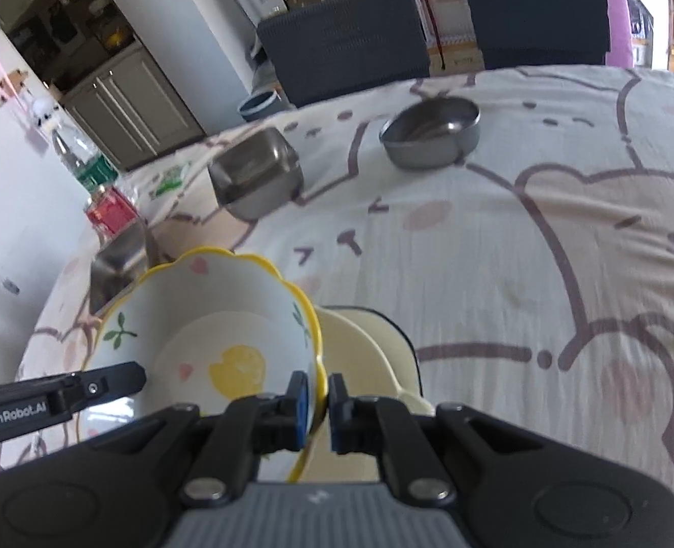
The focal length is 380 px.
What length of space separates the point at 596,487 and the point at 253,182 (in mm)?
496

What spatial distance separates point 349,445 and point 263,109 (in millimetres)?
2051

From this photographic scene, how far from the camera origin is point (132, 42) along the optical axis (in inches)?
68.84

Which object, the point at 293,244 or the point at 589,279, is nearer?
the point at 589,279

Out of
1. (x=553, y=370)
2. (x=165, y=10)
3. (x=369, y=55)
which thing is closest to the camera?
(x=553, y=370)

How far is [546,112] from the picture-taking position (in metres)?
0.39

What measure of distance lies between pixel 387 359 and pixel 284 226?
0.748 ft

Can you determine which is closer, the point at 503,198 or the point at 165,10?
the point at 503,198

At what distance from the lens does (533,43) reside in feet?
2.48

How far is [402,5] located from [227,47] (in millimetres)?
1539

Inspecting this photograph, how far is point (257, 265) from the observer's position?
168 millimetres

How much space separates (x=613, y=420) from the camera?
0.19 metres

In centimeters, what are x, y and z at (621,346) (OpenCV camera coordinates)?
(21.1, 5.0, 21.7)

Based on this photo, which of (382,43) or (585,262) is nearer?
(585,262)

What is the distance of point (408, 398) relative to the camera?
0.641 feet

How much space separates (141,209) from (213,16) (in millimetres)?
1814

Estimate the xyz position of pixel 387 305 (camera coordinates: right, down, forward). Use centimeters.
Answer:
(4.2, 2.6, 31.1)

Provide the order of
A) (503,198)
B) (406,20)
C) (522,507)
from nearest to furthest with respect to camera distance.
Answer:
(522,507) → (503,198) → (406,20)

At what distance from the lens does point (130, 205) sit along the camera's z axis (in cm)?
51.0

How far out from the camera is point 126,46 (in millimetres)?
1765

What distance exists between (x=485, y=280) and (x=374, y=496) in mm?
266

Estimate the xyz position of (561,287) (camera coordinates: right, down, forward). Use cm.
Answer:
(18.0, 0.9, 26.3)

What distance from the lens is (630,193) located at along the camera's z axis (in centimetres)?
28.4
